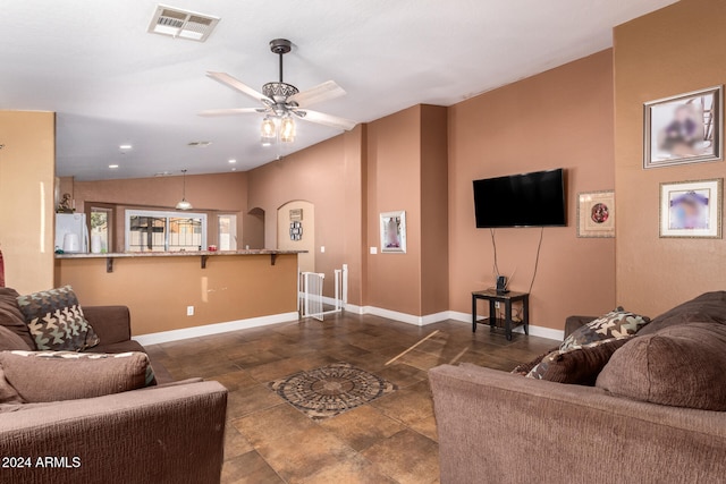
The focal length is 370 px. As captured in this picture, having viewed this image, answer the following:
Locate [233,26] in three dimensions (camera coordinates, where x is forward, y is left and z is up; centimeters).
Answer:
(300, 105, 174)

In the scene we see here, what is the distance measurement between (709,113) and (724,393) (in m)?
2.95

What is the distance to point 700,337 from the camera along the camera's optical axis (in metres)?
1.08

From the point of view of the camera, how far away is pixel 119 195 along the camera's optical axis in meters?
8.95

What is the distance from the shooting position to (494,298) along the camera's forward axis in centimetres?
452

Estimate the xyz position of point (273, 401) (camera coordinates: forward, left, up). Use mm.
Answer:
(2836, 680, -1221)

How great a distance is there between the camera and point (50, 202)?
4.43 m

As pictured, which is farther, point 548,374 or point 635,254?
point 635,254

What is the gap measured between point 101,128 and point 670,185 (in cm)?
671

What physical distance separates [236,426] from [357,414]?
0.82m

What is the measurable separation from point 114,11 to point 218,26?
707 mm

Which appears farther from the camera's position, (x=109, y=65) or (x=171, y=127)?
(x=171, y=127)

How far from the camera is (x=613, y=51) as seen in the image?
3625 millimetres

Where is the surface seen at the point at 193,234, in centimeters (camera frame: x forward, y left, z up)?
(1023, 467, 22)

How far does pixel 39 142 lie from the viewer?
4418 mm

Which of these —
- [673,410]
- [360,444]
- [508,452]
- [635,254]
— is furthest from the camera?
[635,254]

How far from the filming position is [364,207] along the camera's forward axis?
6246 millimetres

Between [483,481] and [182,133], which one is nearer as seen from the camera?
[483,481]

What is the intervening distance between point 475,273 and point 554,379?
417cm

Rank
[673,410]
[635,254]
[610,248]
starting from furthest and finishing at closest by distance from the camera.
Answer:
[610,248], [635,254], [673,410]

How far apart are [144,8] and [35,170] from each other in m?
2.96

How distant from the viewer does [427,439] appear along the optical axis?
2.29 m

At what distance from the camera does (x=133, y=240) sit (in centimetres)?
941
